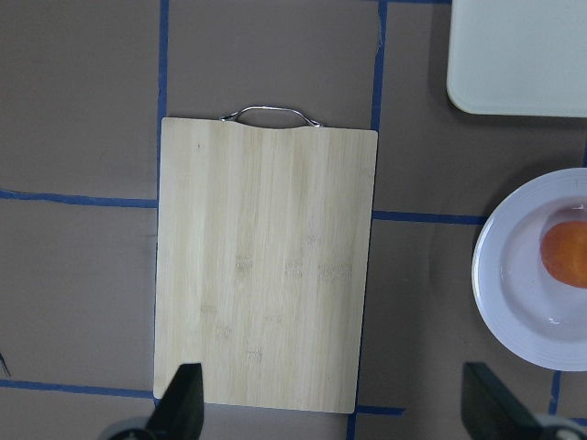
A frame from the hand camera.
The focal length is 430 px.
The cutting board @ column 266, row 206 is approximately 24.3 centimetres in width.
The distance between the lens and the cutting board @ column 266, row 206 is 48.7 centimetres.
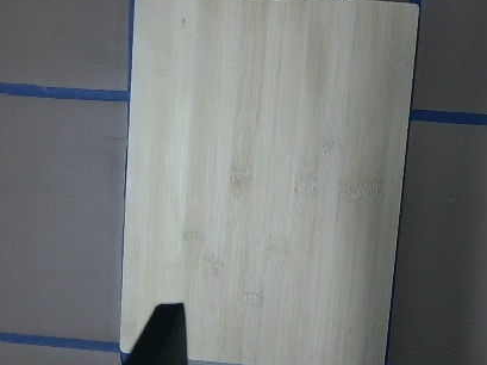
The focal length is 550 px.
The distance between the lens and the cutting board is 48.1 centimetres.
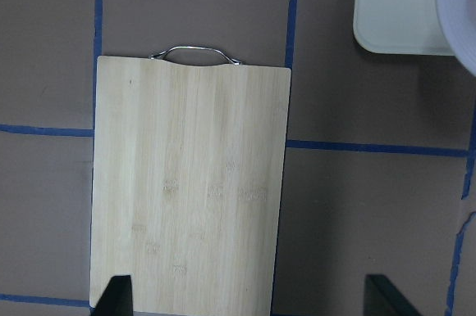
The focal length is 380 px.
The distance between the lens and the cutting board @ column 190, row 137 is 48.5 centimetres.
